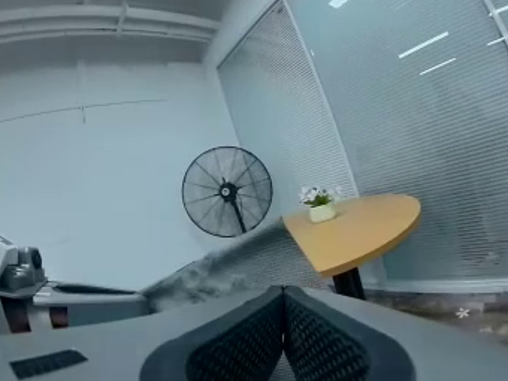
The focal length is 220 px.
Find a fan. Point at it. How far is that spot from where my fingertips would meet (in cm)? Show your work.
Where the fingertips would meet: pixel (270, 281), depth ≈ 10.7 cm
Fan: pixel (227, 187), depth ≈ 190.4 cm
Forward = object depth - fingertip depth = 190.4 - 10.7 = 179.7 cm
Right of the fingertips ≈ -48.0 cm
Down from the fingertips ≈ 5.0 cm
Straight-line distance = sqrt(forward^2 + right^2 + down^2) = sqrt(179.7^2 + (-48.0)^2 + 5.0^2) = 186.1 cm
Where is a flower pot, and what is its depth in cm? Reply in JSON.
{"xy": [324, 212], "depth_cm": 105.9}
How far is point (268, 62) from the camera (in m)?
1.776
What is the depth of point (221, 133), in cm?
236.1
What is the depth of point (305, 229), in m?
1.033
